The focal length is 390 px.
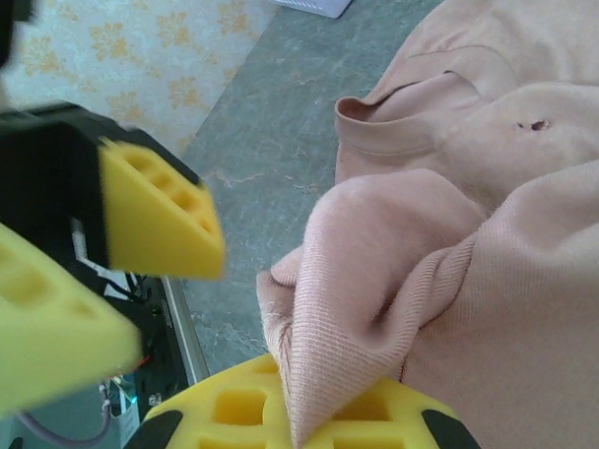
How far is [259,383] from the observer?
7.3 centimetres

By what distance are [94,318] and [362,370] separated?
6.4cm

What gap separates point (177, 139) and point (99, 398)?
406 millimetres

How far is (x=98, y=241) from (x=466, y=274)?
0.473ft

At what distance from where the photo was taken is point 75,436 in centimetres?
48.3

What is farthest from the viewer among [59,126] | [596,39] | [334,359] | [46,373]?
[596,39]

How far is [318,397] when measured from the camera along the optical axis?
6.1cm

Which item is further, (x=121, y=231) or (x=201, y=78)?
(x=201, y=78)

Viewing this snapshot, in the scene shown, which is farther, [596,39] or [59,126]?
[596,39]

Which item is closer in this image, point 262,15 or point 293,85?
point 293,85

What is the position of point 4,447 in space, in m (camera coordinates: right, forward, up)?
(-0.491, 0.640, -0.371)

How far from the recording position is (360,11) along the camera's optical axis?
401 millimetres

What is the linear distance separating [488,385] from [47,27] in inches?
25.20

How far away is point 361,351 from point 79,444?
0.394 meters

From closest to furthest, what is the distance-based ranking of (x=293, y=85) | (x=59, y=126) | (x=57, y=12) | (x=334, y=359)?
(x=334, y=359), (x=59, y=126), (x=293, y=85), (x=57, y=12)

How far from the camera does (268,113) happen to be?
0.456 meters

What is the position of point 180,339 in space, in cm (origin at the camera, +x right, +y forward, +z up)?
(-12.2, 39.5, -11.8)

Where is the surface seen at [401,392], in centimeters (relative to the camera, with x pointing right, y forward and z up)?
(1.8, 6.9, -3.0)

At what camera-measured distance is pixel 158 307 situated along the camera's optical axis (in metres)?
0.435

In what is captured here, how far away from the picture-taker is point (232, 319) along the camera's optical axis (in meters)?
0.349

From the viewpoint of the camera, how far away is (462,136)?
21.4 cm

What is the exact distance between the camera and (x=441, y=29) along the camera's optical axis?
28.3cm

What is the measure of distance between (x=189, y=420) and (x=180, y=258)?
0.312 ft
